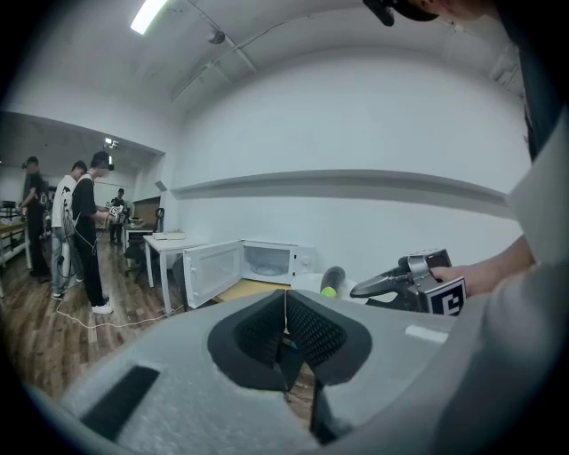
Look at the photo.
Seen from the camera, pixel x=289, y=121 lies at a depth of 96.7cm.
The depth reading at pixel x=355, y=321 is 5.8cm.
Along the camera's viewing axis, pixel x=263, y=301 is 8.6cm out.
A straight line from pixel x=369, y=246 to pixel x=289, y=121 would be 118.5cm long.
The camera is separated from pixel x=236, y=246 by 73.4cm.
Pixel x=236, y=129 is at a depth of 122.2cm.
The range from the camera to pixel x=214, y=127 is 139.8cm.
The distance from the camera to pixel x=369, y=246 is 86.5cm.
